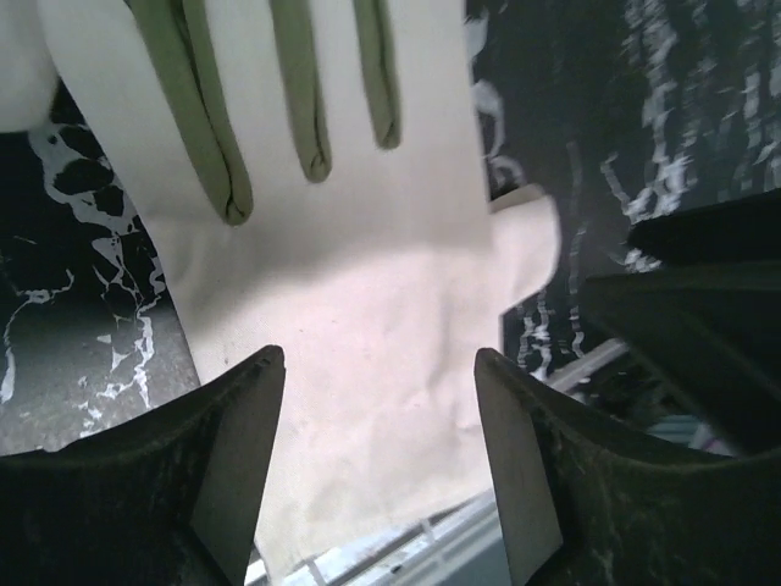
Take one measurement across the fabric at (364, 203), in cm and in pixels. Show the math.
Physical span ≈ 15.1 cm
Endpoints: (169, 286), (479, 155)
Span in pixels = √((479 − 169)² + (286 − 155)²) = 337 px
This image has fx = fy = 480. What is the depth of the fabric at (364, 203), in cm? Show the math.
Depth = focal length × physical span ÷ span in pixels = 480 × 15.1 ÷ 337 = 21.5 cm
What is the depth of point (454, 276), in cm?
23.6
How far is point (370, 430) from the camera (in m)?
0.232
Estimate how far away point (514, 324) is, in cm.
27.7
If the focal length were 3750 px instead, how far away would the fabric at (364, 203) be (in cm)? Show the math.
Depth = focal length × physical span ÷ span in pixels = 3750 × 15.1 ÷ 337 = 168.0 cm
